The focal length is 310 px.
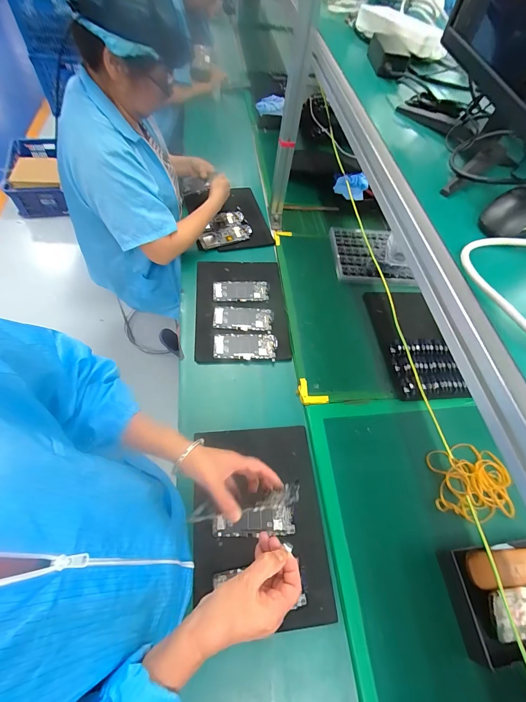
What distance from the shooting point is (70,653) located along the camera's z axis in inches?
9.61

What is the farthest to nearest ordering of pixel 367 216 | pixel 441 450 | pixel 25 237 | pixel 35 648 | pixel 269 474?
pixel 25 237 → pixel 367 216 → pixel 441 450 → pixel 269 474 → pixel 35 648

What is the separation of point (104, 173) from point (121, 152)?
0.200 ft

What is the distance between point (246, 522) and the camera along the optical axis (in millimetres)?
592

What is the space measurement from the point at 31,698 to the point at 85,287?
1785 millimetres

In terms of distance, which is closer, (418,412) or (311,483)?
(311,483)

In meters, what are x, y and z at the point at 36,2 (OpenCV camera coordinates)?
(-1.132, -1.741, 1.547)

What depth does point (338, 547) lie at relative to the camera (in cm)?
60.4

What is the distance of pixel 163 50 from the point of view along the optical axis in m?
0.661

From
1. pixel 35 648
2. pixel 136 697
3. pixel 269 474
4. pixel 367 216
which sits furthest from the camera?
pixel 367 216

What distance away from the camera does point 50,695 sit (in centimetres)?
21.9

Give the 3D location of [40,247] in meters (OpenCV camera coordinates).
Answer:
(-1.197, -0.556, 1.666)

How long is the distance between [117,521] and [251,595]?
0.522 ft

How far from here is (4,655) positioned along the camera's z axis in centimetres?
20.1

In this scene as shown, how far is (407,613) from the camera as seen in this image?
56.1cm

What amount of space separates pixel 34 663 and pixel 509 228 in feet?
1.885

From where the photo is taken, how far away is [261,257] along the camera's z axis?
0.972 m

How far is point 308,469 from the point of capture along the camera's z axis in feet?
2.112

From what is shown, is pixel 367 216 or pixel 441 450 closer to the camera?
pixel 441 450

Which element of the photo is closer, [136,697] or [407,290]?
[136,697]

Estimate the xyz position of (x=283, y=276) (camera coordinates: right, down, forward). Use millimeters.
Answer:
(63, -226, 944)

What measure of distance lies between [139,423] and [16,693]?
25.6 cm

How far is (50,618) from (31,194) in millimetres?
1983
